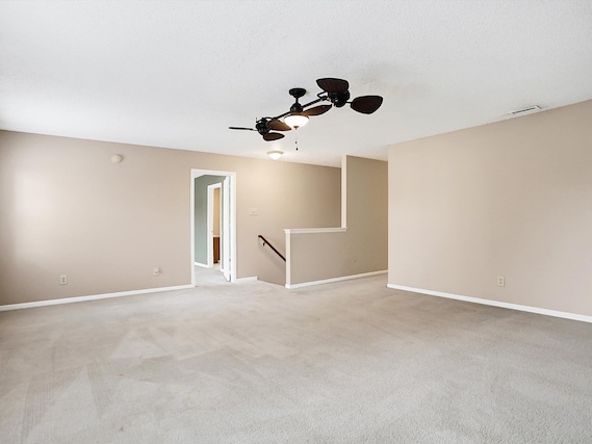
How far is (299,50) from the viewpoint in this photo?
2611mm

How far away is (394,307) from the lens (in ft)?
15.3

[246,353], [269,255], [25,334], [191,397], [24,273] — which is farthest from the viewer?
[269,255]

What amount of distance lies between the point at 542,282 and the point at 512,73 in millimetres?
2556

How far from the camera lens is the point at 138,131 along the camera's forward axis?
488 cm

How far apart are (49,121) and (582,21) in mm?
5252

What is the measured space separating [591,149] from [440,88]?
192 cm

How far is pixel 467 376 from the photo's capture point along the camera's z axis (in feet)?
8.54

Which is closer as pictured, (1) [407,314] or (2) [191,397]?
(2) [191,397]

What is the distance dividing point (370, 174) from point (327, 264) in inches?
84.8

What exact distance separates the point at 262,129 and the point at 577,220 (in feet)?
11.9

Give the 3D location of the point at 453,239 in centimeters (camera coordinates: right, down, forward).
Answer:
(228, 26, 515)

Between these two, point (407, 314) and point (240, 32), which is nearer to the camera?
point (240, 32)

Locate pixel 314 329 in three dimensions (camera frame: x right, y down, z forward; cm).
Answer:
(20, 114, 378)

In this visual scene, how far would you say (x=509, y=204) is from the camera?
4.52 metres

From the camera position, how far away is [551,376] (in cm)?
259

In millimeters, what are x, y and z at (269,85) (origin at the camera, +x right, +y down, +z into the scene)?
(-241, -1265, 3301)

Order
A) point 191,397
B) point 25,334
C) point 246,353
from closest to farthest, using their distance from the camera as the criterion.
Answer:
1. point 191,397
2. point 246,353
3. point 25,334

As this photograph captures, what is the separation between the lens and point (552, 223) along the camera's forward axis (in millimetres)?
4132

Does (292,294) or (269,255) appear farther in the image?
(269,255)

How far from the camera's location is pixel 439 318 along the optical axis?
162 inches

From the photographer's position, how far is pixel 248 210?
6.89m

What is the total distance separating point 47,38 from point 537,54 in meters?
3.54
